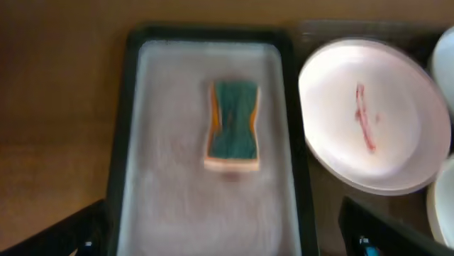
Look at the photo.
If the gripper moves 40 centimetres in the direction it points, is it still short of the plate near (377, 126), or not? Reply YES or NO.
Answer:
NO
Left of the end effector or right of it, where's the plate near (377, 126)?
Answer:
Right
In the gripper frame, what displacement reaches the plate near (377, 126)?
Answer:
18.5 centimetres to the right, 5.0 centimetres down and 18.4 centimetres forward
